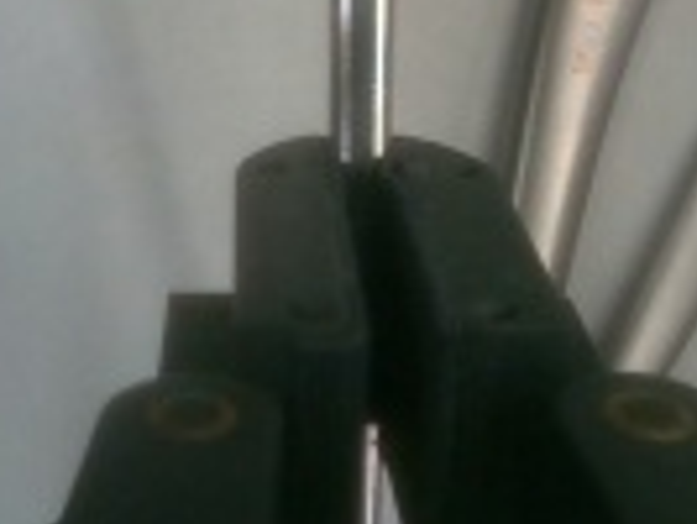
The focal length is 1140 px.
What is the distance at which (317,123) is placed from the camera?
168mm

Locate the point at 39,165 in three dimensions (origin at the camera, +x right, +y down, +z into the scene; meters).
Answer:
(-0.045, -0.014, 0.161)

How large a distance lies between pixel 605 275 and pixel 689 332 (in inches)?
0.60

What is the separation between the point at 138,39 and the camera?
0.162m

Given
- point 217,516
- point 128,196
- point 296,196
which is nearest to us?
point 217,516

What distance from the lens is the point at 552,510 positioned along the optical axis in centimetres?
6.8

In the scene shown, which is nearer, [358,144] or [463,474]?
[463,474]

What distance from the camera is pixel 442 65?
0.556ft

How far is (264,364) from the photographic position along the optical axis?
2.73 inches

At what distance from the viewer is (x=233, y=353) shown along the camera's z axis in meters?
0.071

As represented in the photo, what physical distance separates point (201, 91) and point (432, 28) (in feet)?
0.117

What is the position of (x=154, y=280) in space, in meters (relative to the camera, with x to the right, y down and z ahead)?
(-0.029, 0.003, 0.166)

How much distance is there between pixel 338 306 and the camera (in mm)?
72

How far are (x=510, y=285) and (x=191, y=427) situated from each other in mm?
23

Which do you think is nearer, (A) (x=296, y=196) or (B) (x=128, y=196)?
(A) (x=296, y=196)

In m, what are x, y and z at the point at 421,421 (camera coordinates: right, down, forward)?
(0.004, 0.010, 0.074)

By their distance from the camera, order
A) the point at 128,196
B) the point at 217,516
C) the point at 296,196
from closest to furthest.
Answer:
the point at 217,516
the point at 296,196
the point at 128,196

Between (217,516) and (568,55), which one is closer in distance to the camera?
(217,516)

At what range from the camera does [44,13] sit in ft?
0.522

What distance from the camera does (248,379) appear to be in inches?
2.71

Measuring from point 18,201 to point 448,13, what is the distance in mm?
69

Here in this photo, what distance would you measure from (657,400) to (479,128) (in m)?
0.107

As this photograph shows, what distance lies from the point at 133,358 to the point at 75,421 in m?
0.012
